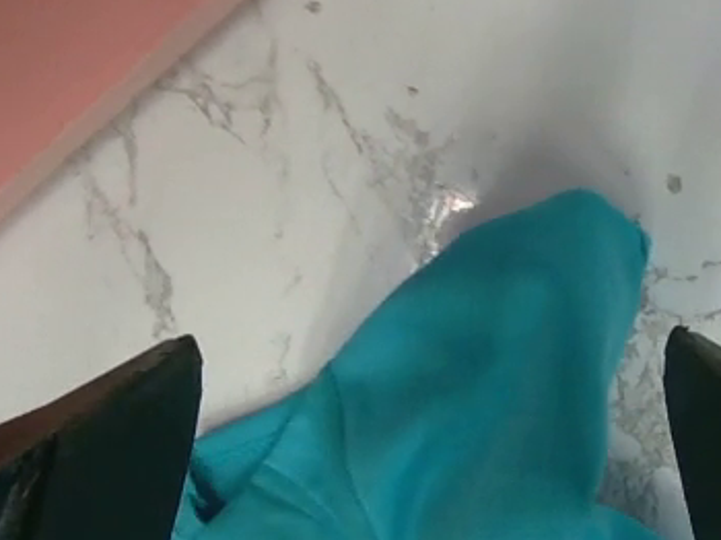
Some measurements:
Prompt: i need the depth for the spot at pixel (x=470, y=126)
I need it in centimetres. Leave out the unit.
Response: 23.2

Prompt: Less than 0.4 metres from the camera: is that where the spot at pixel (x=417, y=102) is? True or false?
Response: True.

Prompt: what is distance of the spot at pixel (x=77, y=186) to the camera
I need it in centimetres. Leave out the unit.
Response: 27.9

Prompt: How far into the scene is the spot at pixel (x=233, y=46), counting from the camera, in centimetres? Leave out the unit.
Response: 25.2

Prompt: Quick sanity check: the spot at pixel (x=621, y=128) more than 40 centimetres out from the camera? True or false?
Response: False.

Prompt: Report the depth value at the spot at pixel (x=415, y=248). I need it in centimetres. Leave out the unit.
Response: 24.4

